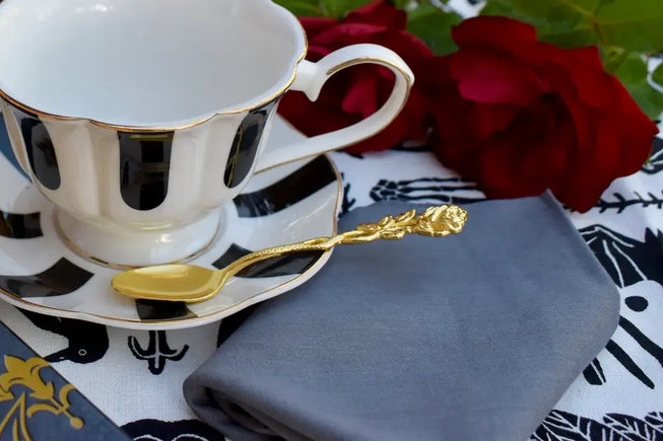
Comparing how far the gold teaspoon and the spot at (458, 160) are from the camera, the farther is the spot at (458, 160).
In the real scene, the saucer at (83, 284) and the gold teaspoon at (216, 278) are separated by 3.9 centimetres, point to point.
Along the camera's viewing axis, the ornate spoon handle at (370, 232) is 42.2 centimetres out.
